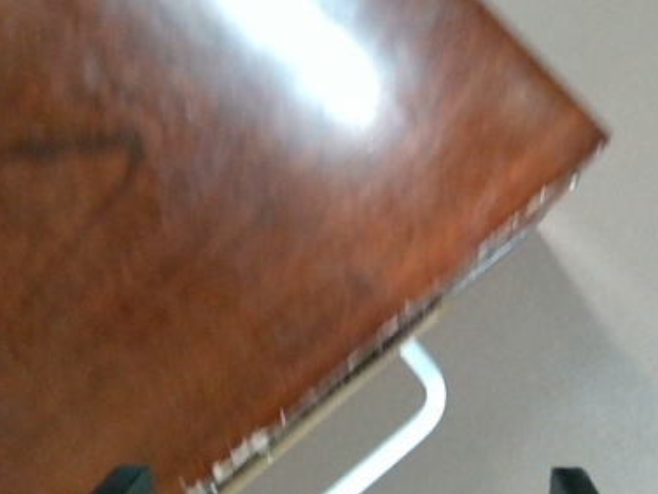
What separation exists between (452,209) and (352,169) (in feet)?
0.110

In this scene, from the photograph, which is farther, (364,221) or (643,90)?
(643,90)

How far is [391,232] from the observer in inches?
8.14

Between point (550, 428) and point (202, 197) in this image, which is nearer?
point (202, 197)

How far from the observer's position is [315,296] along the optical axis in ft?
0.685

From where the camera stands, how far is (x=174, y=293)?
218mm

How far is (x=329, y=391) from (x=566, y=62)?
0.969ft

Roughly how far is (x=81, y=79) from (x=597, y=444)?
0.330 m

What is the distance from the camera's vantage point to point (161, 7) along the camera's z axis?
0.230 metres

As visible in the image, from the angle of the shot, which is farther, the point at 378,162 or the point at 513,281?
the point at 513,281

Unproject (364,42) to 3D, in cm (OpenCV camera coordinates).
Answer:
(1.2, -6.5, 21.5)

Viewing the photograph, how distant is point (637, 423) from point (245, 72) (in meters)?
0.305

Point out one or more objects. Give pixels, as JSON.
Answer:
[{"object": "handle", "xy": [350, 491]}]

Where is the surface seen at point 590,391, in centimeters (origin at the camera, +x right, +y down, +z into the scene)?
(15.5, 8.5, 38.7)

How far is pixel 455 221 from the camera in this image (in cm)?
20.3

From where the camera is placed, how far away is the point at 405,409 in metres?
0.407

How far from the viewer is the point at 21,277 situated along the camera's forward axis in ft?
0.748

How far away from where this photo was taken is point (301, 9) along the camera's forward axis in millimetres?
220
